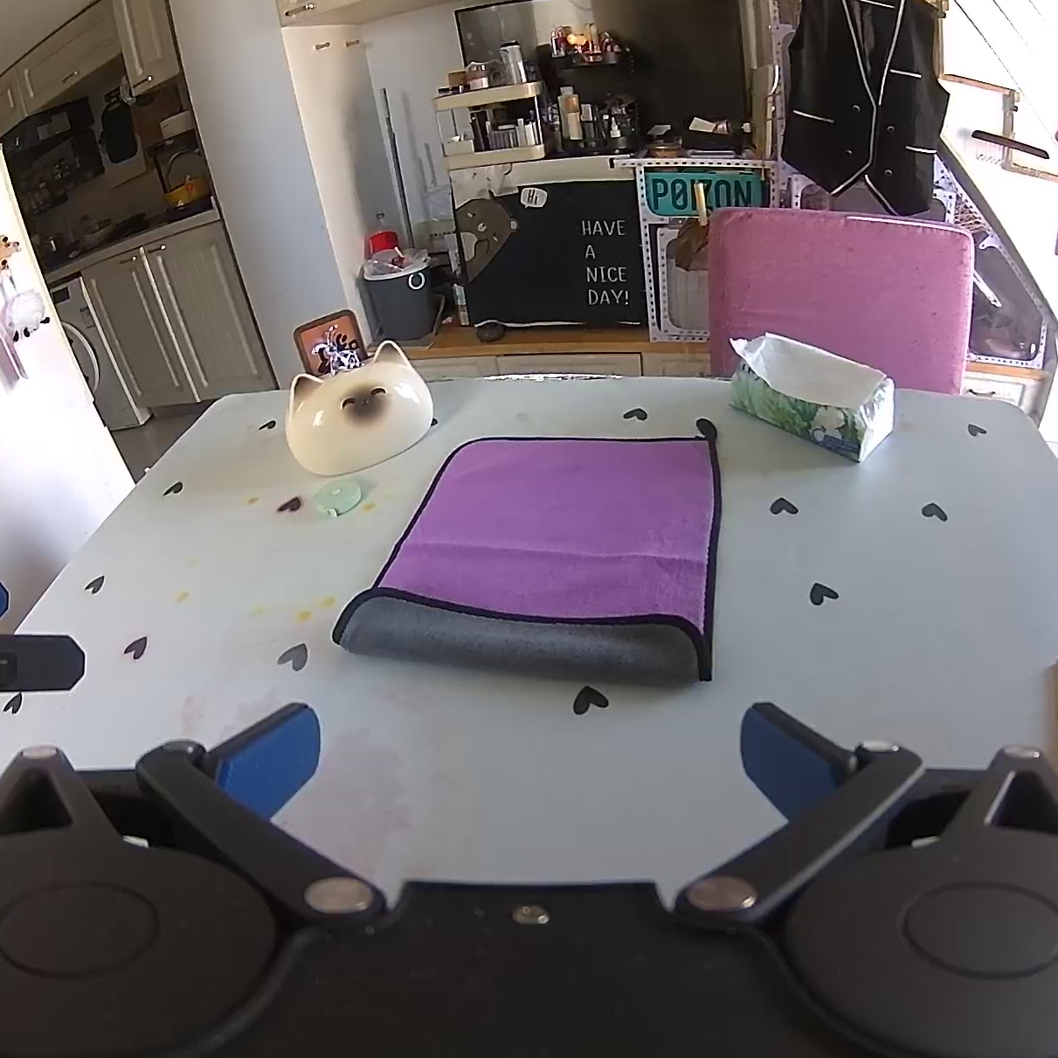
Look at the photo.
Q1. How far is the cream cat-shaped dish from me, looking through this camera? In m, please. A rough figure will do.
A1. around 0.68 metres

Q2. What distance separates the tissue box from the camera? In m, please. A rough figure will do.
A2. around 0.61 metres

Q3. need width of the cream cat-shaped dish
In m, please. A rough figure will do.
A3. around 0.11 metres

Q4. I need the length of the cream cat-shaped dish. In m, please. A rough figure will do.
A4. around 0.17 metres

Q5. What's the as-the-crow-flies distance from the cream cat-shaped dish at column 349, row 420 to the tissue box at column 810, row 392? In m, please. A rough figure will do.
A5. around 0.49 metres

